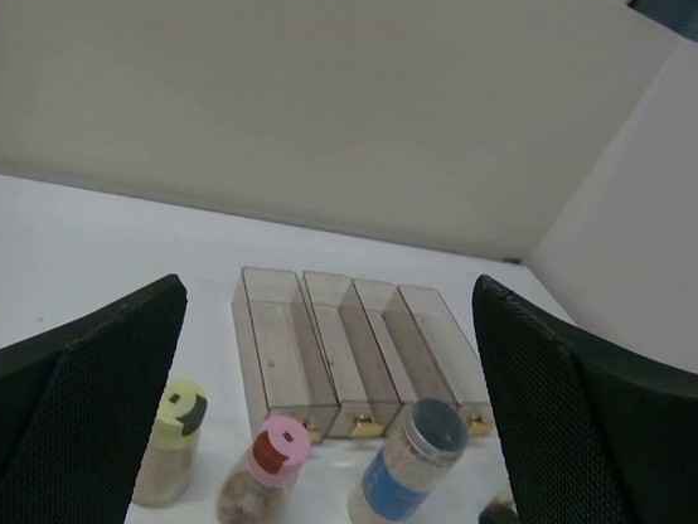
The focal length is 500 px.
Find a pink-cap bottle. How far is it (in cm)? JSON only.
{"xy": [282, 447], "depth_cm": 41.0}
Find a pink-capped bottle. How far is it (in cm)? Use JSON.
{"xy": [257, 489], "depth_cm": 41.5}
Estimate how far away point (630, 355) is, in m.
0.09
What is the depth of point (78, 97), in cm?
70.3
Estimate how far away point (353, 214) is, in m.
0.97
